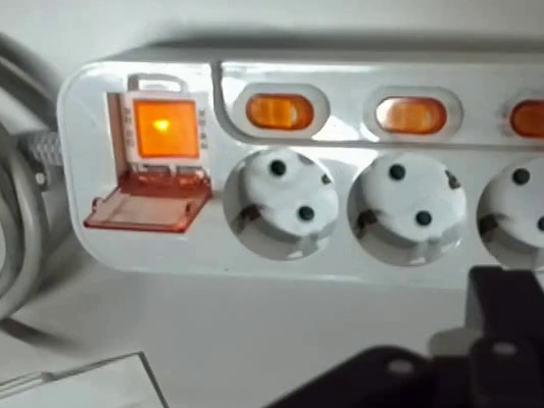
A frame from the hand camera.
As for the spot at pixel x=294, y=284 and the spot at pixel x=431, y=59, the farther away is the spot at pixel x=294, y=284.
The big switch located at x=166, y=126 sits 25.6cm from the camera.
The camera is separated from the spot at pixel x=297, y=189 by 26.4cm.
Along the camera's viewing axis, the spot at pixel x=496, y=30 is 25.2cm out.
